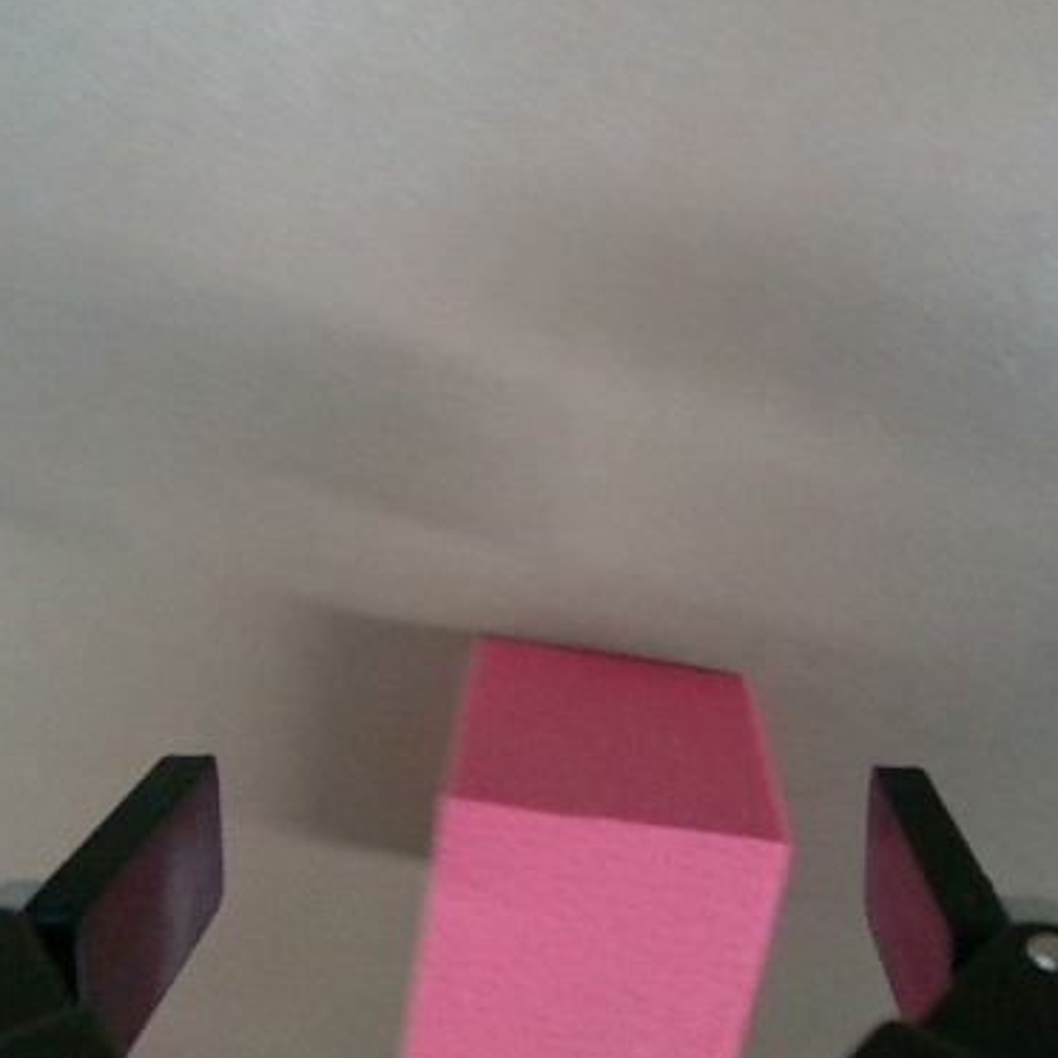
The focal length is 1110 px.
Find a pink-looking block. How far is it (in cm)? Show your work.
Position in the image: (610, 868)
Edge pixels: (435, 853), (778, 903)
Size in the image = √((778 − 435)² + (903 − 853)²) = 347 px
Actual size ≈ 6.0 cm
Distance from the camera = focal length × actual size ÷ size in the image = 1110 × 6.0 ÷ 347 = 19.2 cm
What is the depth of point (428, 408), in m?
0.228
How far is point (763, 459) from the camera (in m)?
0.232
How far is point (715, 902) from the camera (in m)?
0.190
